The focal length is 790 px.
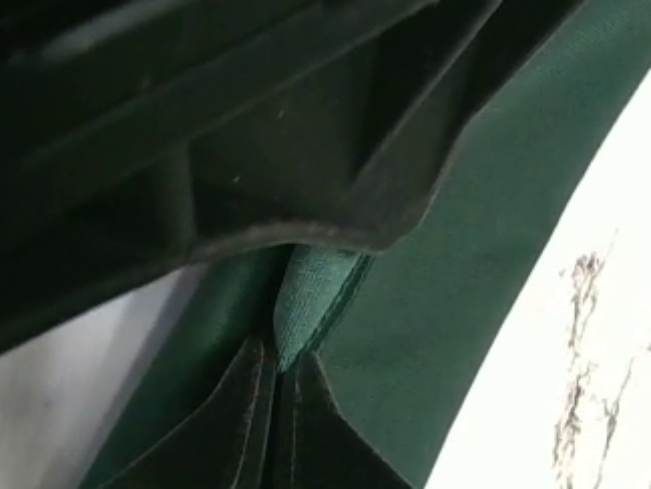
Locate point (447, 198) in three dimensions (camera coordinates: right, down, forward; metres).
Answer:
(0.025, -0.010, 0.165)

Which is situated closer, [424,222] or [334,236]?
[334,236]

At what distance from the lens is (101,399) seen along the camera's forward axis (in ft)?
0.509

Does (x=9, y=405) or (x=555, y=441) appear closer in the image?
(x=9, y=405)

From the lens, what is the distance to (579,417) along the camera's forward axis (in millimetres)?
236

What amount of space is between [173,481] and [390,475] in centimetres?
2.4

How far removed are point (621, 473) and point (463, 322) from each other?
0.389 ft

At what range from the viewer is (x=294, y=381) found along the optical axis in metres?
0.122

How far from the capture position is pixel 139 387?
0.158 m

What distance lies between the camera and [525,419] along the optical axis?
0.223m

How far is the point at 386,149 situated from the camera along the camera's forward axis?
0.104 m

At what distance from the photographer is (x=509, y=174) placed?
0.170 m

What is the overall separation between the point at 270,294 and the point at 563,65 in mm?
78

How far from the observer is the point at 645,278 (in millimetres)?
233

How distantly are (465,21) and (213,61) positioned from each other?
4.0 cm

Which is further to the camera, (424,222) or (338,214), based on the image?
(424,222)

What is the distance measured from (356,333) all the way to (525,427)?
3.33 inches

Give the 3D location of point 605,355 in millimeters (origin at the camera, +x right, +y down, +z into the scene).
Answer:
(84, 33, 233)

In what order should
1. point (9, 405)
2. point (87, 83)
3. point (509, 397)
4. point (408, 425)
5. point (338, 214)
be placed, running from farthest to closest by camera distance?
point (509, 397), point (408, 425), point (9, 405), point (338, 214), point (87, 83)

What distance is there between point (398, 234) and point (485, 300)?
6.1cm

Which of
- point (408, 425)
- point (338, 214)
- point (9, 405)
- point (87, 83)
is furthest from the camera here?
point (408, 425)

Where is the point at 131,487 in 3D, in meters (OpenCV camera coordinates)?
(-0.020, 0.026, 0.082)

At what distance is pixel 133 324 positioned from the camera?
0.154m
